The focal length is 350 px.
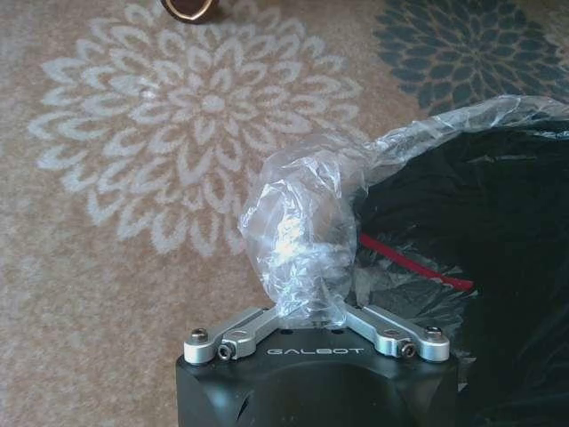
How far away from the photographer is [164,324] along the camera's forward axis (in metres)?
0.379

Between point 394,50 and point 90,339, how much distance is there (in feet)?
2.005

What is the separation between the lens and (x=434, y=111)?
556 mm

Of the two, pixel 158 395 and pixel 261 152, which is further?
pixel 261 152

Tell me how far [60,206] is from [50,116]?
131 mm

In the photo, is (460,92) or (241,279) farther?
(460,92)

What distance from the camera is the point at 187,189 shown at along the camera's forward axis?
0.441 metres

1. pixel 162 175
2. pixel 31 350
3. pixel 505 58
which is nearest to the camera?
pixel 31 350

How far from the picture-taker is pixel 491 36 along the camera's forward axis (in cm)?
64.6

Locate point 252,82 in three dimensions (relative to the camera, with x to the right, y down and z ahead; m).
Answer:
(-0.050, -0.202, 0.519)

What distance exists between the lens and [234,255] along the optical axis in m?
0.419

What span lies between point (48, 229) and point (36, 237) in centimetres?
1.3

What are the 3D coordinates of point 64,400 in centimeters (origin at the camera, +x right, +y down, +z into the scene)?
(-21.6, 17.8, 33.9)

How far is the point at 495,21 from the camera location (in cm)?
66.3

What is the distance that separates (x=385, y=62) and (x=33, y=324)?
1.981 feet

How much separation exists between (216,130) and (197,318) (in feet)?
0.818

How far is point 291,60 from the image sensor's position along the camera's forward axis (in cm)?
54.7

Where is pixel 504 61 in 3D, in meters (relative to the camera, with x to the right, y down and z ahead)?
(0.395, -0.282, 0.625)

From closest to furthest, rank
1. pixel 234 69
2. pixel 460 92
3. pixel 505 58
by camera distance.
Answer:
pixel 234 69
pixel 460 92
pixel 505 58

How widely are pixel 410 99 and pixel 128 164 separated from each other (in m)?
0.431

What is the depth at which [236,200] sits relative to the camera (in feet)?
1.461

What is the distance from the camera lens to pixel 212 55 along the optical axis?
52.6cm

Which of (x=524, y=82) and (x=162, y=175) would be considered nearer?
(x=162, y=175)
